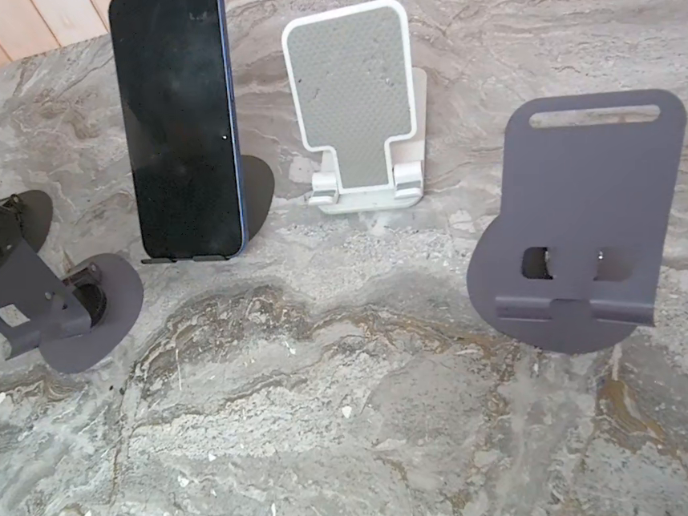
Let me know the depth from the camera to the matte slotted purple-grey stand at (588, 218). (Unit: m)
approximately 0.211 m
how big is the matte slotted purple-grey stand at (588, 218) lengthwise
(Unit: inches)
approximately 4.5 in
